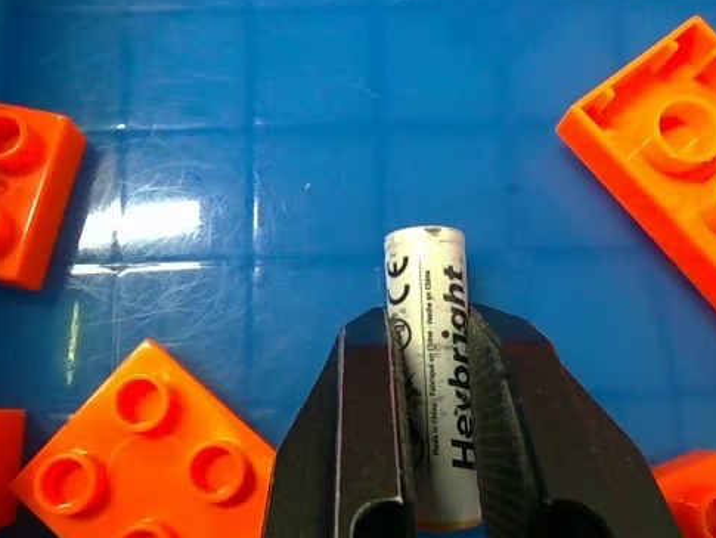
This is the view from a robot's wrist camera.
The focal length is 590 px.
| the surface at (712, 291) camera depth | 0.106 meters. |
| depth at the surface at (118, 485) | 0.088 meters. |
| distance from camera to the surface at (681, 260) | 0.108 meters. |
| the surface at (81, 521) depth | 0.086 meters. |
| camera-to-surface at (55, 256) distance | 0.107 meters. |
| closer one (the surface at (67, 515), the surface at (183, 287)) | The surface at (67, 515). |
